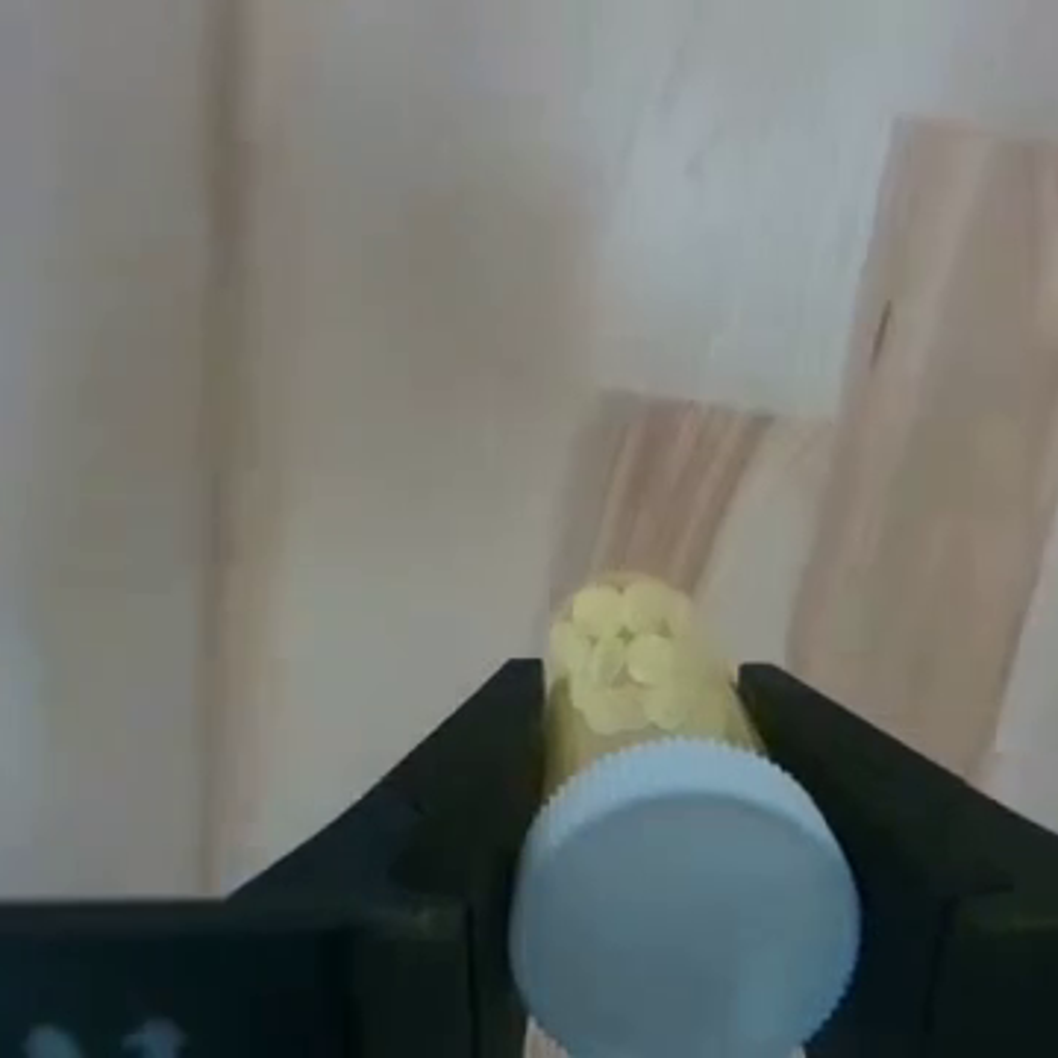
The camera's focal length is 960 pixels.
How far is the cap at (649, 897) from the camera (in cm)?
7.0
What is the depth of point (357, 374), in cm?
15.2
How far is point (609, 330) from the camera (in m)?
0.153
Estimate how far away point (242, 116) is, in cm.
14.1
